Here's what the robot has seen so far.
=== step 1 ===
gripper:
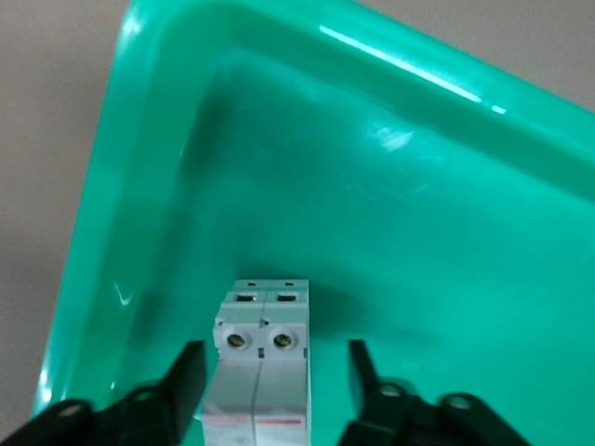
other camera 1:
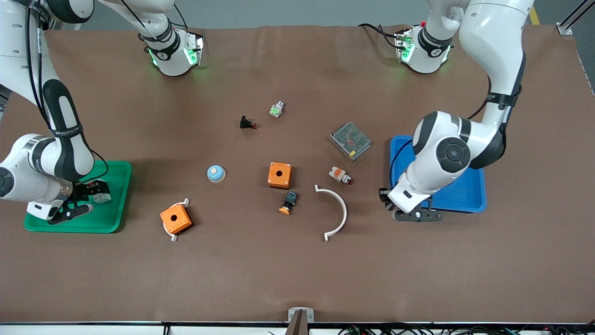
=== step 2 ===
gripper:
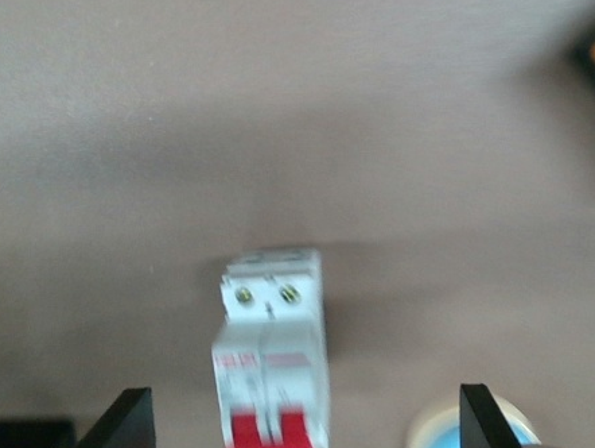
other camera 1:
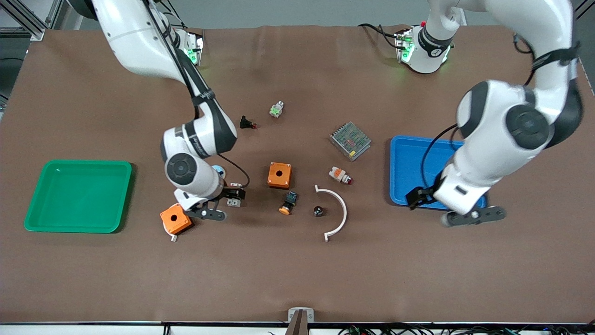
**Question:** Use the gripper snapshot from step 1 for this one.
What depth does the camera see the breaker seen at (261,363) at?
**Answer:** ~13.4 cm

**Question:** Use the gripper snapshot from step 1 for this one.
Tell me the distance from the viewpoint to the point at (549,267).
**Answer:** ~16.6 cm

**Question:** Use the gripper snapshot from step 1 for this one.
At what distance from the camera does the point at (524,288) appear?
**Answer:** ~17.0 cm

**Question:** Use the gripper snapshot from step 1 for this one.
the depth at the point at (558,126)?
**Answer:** ~12.7 cm

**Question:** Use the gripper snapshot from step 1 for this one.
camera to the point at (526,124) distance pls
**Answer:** ~12.6 cm

